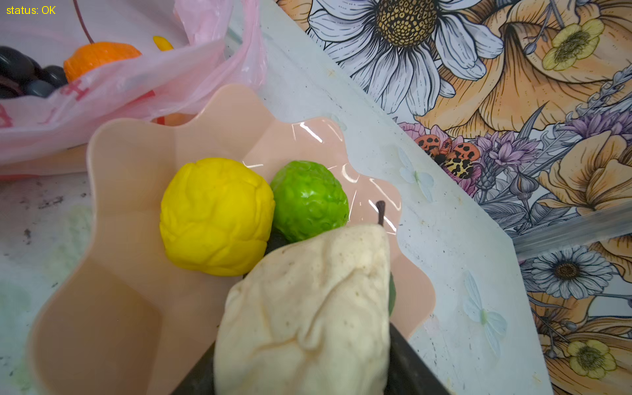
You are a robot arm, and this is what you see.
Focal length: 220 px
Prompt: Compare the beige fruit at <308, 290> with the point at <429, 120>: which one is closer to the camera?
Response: The beige fruit at <308, 290>.

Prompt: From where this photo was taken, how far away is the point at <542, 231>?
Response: 53.7 centimeters.

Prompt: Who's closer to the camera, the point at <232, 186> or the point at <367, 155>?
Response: The point at <232, 186>.

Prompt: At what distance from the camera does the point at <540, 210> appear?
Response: 51.4 centimeters.

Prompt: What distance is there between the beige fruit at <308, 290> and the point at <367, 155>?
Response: 33.5 centimeters.

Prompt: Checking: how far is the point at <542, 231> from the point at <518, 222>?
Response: 4.9 centimeters.

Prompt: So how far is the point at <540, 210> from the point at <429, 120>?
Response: 33.3 centimeters.

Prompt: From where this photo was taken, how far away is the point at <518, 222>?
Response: 55.1 centimeters.

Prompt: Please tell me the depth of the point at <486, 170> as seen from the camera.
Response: 50.2 centimeters.

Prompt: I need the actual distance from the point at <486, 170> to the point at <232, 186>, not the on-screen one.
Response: 58.4 centimeters.

